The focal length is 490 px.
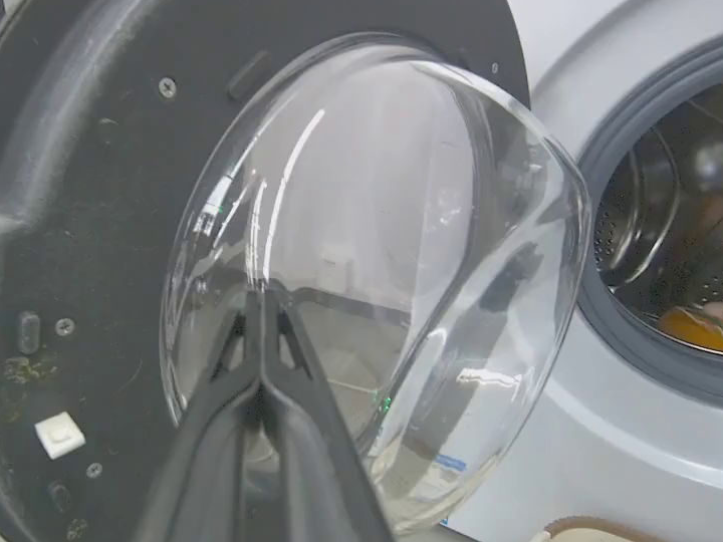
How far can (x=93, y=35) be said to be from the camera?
17.3 cm

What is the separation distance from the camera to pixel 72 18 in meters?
0.171

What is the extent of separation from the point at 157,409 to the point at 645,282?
860 mm

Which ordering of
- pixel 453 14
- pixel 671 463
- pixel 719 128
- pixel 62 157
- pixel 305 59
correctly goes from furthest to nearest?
pixel 719 128
pixel 671 463
pixel 453 14
pixel 305 59
pixel 62 157

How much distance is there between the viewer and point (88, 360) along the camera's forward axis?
0.635 ft

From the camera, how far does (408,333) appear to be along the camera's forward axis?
291mm

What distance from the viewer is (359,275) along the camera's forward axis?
0.865 feet

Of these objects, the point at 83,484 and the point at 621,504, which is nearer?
the point at 83,484

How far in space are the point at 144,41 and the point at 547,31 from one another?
39.3cm

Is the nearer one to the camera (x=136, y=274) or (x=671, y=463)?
(x=136, y=274)

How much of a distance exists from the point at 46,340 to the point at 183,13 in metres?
0.146

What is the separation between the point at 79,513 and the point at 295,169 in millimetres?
189

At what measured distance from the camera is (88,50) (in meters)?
0.172

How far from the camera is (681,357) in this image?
53.9cm

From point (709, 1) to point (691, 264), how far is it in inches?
20.34

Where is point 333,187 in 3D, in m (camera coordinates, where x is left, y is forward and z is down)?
(0.014, 0.243, -0.041)

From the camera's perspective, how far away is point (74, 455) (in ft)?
0.646

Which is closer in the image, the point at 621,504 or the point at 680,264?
the point at 621,504

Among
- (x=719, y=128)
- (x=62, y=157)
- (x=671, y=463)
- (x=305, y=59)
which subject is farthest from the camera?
(x=719, y=128)

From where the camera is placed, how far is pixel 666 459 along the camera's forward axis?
0.555 meters

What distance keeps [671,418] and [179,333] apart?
526 millimetres

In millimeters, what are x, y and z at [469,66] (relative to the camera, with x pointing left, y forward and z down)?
(-71, 347, -137)

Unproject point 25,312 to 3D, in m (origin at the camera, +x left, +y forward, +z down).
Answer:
(0.130, 0.171, 0.017)
